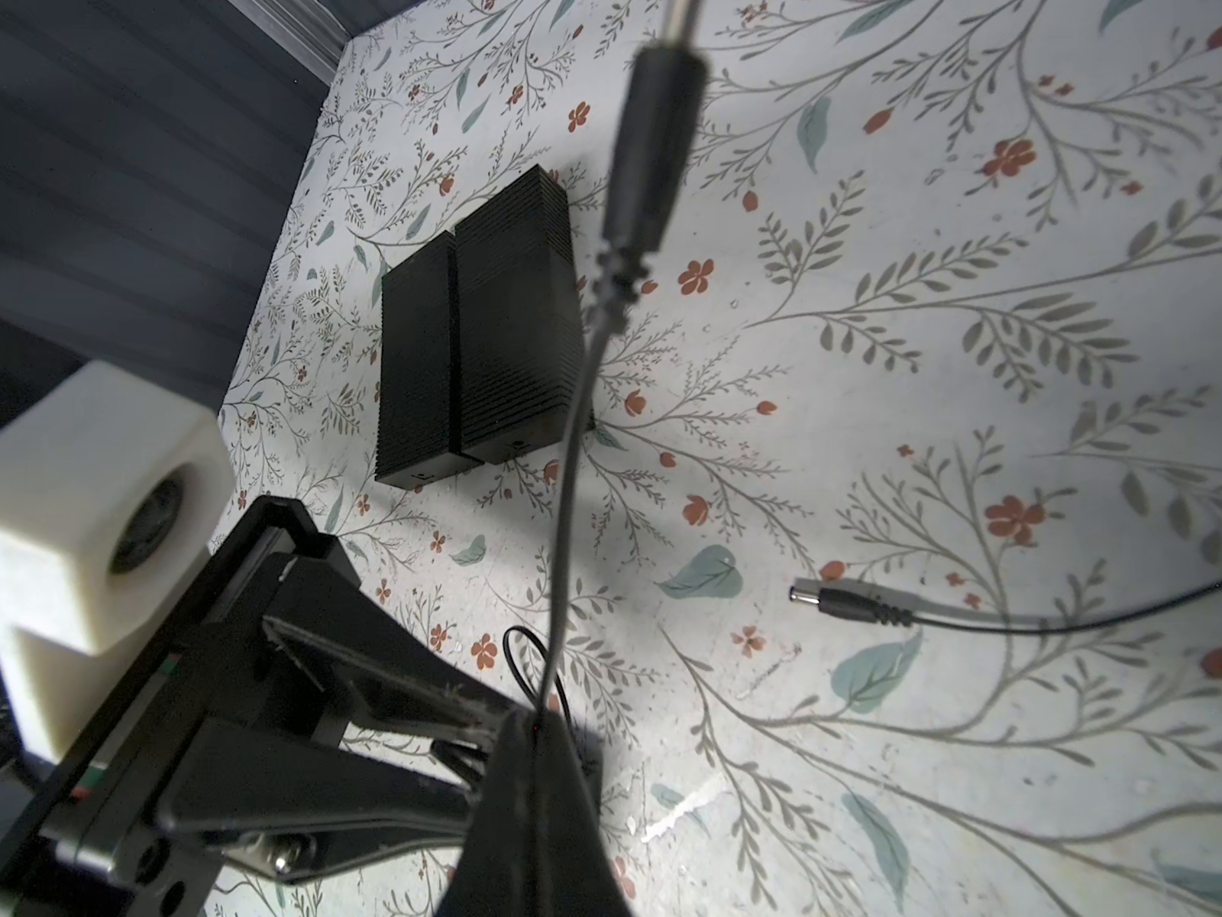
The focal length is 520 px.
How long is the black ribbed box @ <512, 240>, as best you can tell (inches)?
approx. 5.7 in
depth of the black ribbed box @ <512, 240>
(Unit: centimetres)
approx. 28.1 cm
